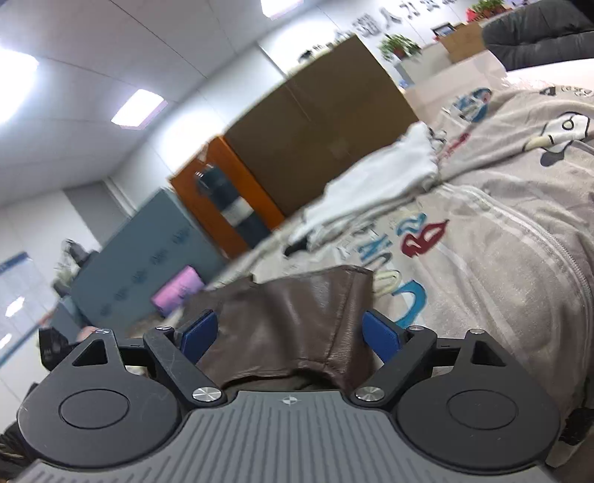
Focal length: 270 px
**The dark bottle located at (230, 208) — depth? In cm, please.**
60.8 cm

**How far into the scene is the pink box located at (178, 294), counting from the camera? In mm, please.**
680 mm

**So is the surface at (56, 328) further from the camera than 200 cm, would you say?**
no

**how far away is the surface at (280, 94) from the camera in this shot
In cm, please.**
55.8 cm

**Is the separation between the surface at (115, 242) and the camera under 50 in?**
yes

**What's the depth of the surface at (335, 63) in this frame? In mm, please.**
503 mm

